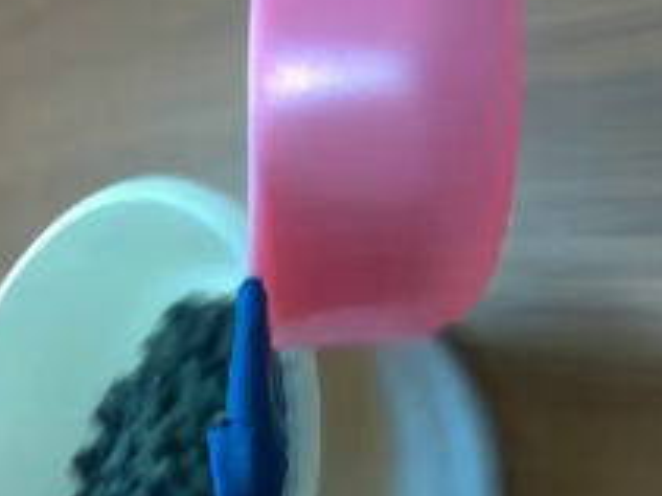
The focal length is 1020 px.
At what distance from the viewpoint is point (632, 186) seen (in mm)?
314

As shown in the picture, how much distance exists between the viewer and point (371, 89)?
0.433 feet

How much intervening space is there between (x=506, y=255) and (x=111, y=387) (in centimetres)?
14.5

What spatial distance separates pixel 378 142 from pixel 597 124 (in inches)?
8.29

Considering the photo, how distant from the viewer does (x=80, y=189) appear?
0.508m

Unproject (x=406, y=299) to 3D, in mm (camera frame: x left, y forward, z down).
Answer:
(-10, 142, 7)

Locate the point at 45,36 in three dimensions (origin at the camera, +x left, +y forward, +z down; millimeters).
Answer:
(158, 566, -115)

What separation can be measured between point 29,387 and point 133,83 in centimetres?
19.7

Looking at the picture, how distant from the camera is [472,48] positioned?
13.6 cm

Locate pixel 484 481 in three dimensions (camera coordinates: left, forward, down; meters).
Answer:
(-0.045, 0.300, 0.070)

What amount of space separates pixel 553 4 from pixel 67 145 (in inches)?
10.74

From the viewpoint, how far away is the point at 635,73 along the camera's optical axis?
0.324 m

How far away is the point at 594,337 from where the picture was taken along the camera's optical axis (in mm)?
307

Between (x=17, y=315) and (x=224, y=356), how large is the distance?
2.97 inches

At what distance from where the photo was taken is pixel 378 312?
0.142 meters

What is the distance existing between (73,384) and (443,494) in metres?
0.142

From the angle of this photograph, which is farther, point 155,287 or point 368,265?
point 155,287

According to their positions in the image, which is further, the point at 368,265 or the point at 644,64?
the point at 644,64

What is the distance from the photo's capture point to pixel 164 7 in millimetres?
496

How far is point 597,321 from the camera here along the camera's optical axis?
308 millimetres
